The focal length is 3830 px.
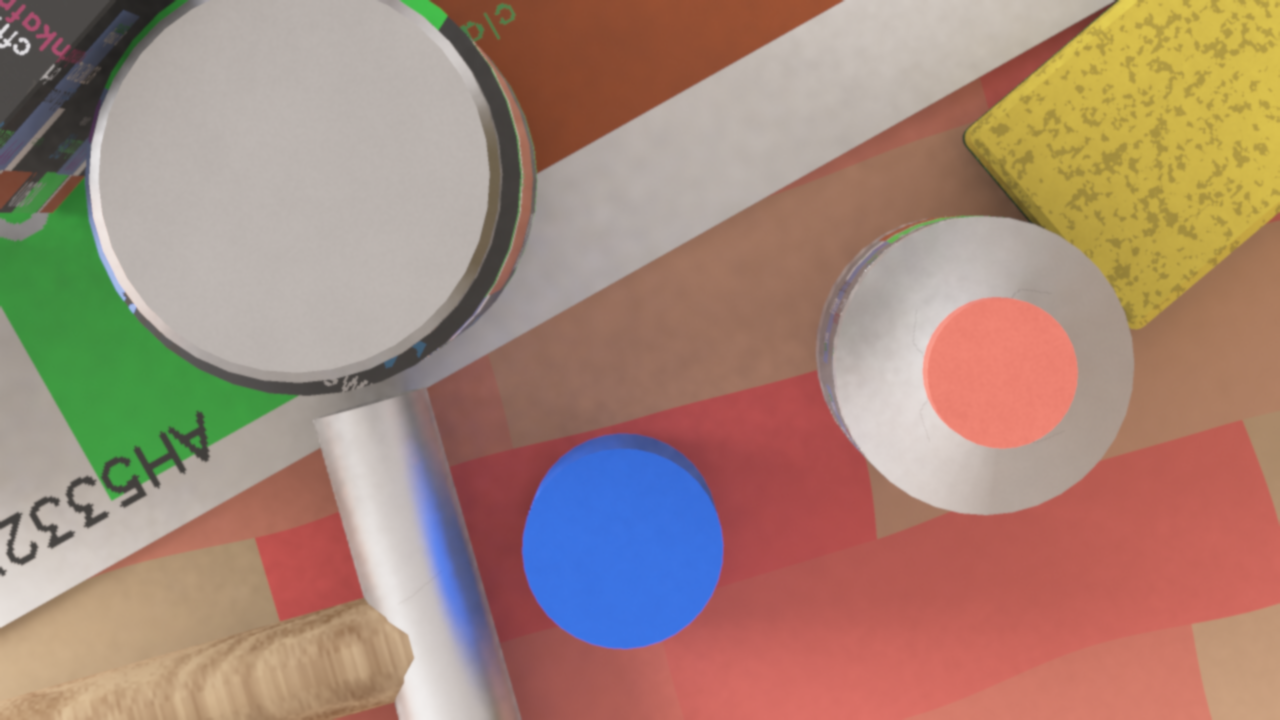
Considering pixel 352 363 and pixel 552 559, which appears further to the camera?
pixel 552 559

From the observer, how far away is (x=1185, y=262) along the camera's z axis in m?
0.864

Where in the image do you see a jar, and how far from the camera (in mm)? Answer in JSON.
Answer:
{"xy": [308, 187], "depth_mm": 738}

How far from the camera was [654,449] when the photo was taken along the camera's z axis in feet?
2.783

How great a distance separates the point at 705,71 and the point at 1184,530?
0.507ft

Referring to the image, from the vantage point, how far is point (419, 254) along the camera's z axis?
738mm

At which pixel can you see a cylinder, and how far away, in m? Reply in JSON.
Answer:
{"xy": [623, 542], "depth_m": 0.833}

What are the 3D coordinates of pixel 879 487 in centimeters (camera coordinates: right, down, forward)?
(5.6, 3.0, 89.2)

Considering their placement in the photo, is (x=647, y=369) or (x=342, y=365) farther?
(x=647, y=369)

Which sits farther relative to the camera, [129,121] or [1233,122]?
[1233,122]

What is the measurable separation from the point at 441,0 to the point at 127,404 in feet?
0.389

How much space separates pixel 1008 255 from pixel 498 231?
11.0cm

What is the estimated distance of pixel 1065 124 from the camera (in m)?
0.863

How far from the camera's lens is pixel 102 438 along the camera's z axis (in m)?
0.889

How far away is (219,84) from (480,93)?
0.165 feet

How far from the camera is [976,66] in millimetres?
886

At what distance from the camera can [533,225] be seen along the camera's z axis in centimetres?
88.8

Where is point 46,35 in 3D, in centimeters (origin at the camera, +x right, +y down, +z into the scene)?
(-11.3, -6.2, 73.0)

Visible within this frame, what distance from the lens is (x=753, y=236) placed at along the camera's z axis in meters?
0.890
